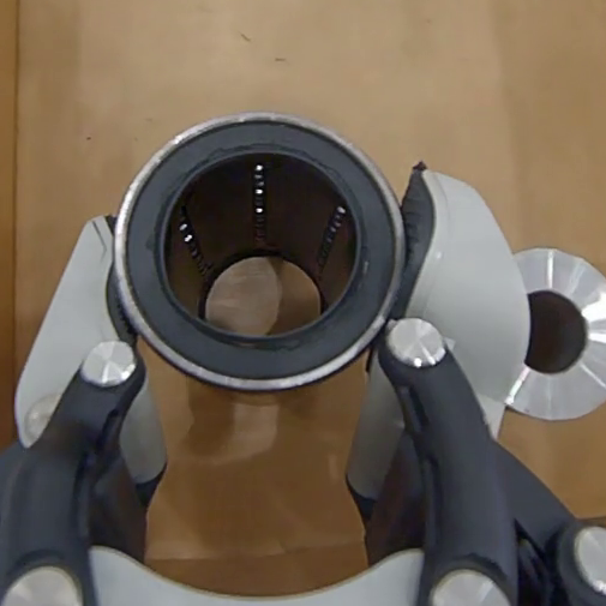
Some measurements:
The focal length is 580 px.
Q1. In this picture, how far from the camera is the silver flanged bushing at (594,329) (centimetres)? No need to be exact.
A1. 13 cm

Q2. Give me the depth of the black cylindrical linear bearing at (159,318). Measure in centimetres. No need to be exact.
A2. 10 cm

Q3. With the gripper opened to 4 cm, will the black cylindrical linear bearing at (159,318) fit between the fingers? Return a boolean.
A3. false

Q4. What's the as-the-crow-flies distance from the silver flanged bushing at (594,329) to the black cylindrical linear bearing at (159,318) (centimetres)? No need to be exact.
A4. 10 cm

